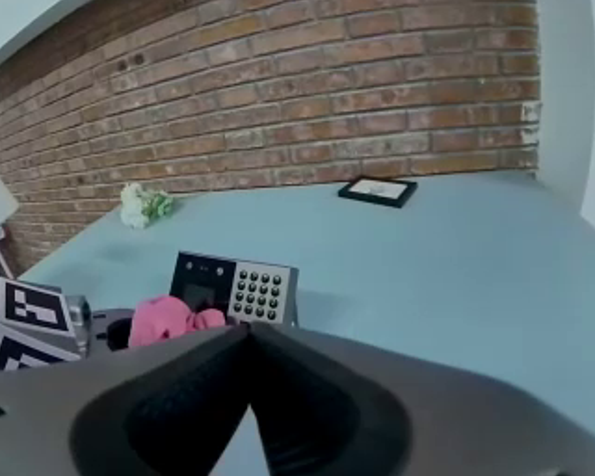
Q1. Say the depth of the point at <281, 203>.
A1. 66.7 cm

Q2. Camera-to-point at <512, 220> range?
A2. 47.6 cm

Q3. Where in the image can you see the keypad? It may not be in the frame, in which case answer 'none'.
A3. <237, 290>

